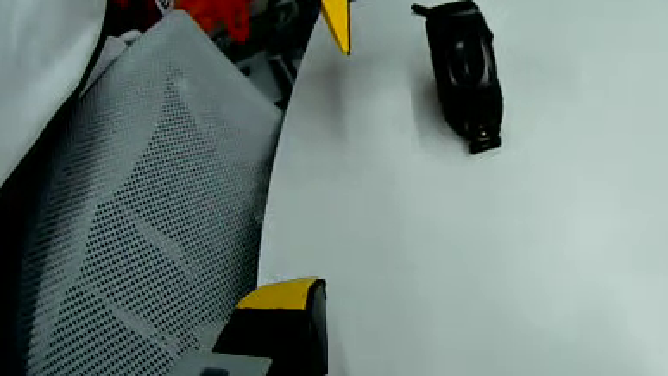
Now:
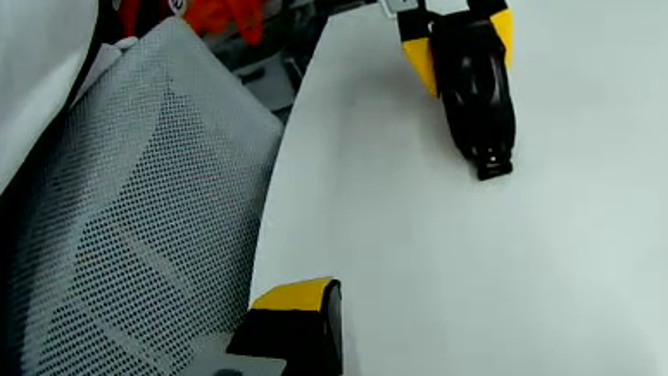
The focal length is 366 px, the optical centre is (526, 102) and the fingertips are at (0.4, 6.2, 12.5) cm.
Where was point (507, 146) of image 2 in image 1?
[496, 122]
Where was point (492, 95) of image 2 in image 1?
[482, 76]
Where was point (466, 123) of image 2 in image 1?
[458, 102]
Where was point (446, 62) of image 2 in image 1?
[440, 47]
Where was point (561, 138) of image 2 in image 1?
[546, 121]
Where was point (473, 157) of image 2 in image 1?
[465, 133]
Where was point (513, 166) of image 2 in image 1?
[502, 141]
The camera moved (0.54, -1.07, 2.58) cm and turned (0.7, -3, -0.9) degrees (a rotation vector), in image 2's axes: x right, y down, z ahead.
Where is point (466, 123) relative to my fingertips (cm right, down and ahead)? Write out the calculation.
In image 1: (458, 102)
Lens distortion: small
Without the rotation = (458, 102) rotated by (-0.7, 3, 0.9) degrees = (478, 106)
Shift in y = 106 - 123 = -17 px
Pixels from centre = 106 - 102 = 4 px
Depth = (focal length · move down - pixels from centre · move ahead) / shift = (366 · (-1.07) - 4 · 2.58) / (-17) = (-391.62 - 10.32) / (-17) = -401.94 / (-17) = 23.6 cm
Right of the camera = (x - centre x) · depth / focal length = (466 - 526) · 23.6 / 366 = -3.9 cm
Down from the camera = (y - centre y) · depth / focal length = (123 - 102) · 23.6 / 366 = 1.4 cm
From the fingertips = (right, down, depth) - fingertips = (-3.9, 1.4, 23.6) - (0.4, 6.2, 12.5) = (-4.3, -4.8, 11.1) cm
Between the fingers? no
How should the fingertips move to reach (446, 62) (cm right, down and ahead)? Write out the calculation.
In image 1: (440, 47)
Lens distortion: small
Without the rotation = (440, 47) rotated by (-0.7, 3, 0.9) degrees = (461, 51)
Shift in x = 461 - 446 = 15 px
Pixels from centre = 461 - 526 = -65 px
Depth = (focal length · move right - pixels from centre · move ahead) / shift = (366 · 0.54 - (-65) · 2.58) / 15 = (197.64 - (-167.7)) / 15 = 365.34 / 15 = 24.4 cm
Right of the camera = (x - centre x) · depth / focal length = (446 - 526) · 24.4 / 366 = -5.3 cm
Down from the camera = (y - centre y) · depth / focal length = (62 - 102) · 24.4 / 366 = -2.7 cm
From the fingertips = (right, down, depth) - fingertips = (-5.3, -2.7, 24.4) - (0.4, 6.2, 12.5) = (-5.7, -8.9, 11.9) cm
Between the fingers? no
